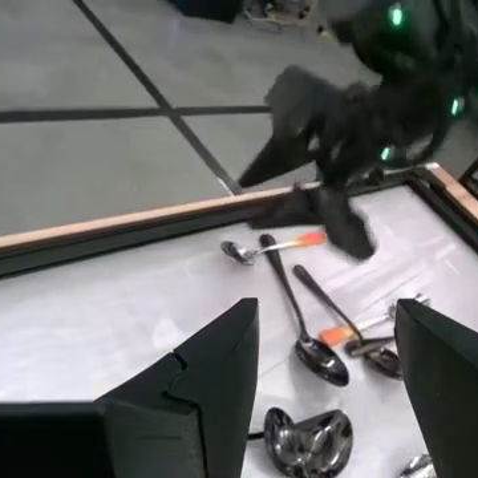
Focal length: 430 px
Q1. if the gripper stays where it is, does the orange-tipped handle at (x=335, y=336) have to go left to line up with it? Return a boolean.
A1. True

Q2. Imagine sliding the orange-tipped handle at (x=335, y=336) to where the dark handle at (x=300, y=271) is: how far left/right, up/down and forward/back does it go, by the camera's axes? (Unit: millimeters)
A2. 35 mm to the left / 65 mm up / 42 mm forward.

